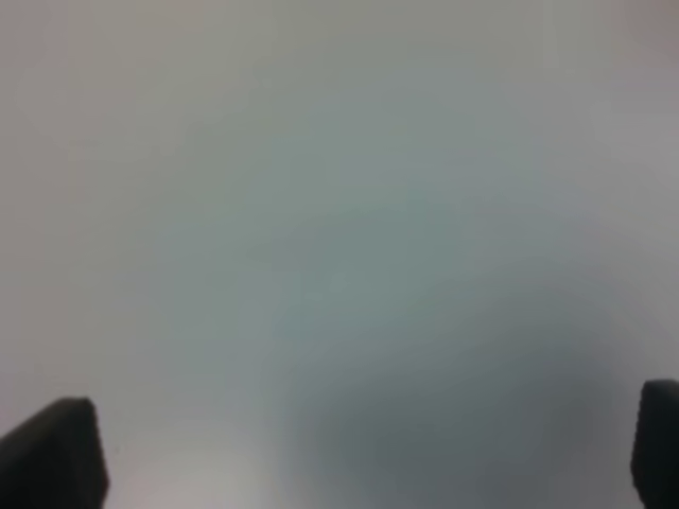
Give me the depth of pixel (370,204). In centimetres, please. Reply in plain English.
In this image, the depth of pixel (370,204) is roughly 35.8 cm.
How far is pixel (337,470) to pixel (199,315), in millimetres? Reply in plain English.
Going straight from pixel (337,470) to pixel (199,315) covers 104 mm.
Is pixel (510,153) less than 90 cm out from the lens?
yes
